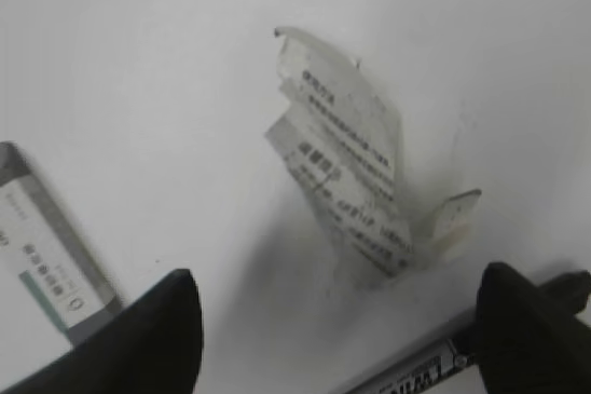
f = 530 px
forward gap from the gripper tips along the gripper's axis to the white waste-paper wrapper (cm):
1.4
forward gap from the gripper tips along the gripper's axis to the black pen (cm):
3.1
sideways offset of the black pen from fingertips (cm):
right: 3.3
